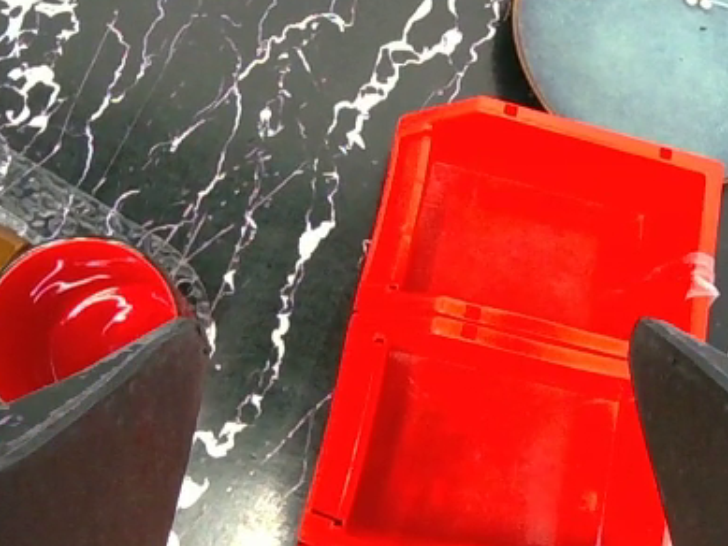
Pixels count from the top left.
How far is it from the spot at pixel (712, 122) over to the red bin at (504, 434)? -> ~25 cm
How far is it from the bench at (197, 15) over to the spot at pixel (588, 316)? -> ~31 cm
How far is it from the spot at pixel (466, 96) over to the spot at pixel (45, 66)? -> ~26 cm
